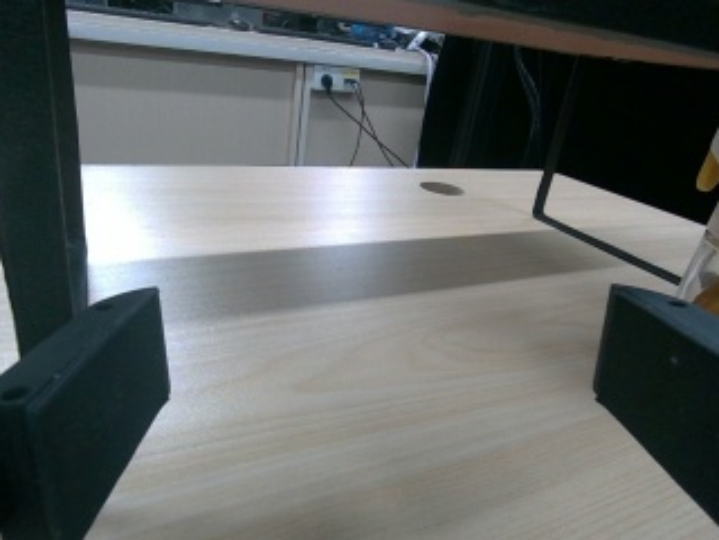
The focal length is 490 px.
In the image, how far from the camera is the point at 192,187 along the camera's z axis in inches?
18.61

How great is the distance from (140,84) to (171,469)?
123.5cm

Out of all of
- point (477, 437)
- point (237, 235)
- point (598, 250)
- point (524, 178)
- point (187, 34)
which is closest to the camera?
point (477, 437)

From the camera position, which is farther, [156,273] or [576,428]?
[156,273]

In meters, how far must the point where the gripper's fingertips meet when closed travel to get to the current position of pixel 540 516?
0.11

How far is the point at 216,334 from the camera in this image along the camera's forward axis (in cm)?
24.9

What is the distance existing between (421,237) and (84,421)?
382 mm

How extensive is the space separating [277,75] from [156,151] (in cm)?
38.7

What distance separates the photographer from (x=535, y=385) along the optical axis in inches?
9.79

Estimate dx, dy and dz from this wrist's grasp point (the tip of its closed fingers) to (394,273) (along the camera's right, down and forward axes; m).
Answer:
(0.019, -0.005, 0.238)

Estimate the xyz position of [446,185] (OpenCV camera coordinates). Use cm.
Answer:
(10.8, -10.6, 62.1)

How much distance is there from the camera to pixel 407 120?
5.183ft

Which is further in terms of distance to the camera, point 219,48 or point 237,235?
point 219,48

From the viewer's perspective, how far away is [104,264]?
30.5cm

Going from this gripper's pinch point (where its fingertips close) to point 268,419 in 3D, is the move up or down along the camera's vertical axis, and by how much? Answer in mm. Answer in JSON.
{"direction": "down", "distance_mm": 53}

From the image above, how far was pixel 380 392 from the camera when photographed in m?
0.23

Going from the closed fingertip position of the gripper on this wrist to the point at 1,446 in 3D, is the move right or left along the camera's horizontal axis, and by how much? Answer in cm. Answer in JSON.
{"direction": "left", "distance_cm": 4.8}

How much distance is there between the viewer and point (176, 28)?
3.993ft

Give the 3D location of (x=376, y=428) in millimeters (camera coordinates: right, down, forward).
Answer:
(7, 65, 201)

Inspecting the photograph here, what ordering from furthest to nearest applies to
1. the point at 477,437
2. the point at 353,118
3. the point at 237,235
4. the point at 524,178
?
the point at 353,118, the point at 524,178, the point at 237,235, the point at 477,437

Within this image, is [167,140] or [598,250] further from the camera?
[167,140]

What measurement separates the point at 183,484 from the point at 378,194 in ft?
1.37

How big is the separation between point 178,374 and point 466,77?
1.25m

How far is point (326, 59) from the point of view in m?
1.37

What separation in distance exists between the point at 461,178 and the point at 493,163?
0.76 m

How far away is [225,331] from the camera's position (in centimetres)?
25.2

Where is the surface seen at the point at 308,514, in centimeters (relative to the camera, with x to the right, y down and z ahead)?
(-1.7, 8.0, 15.9)
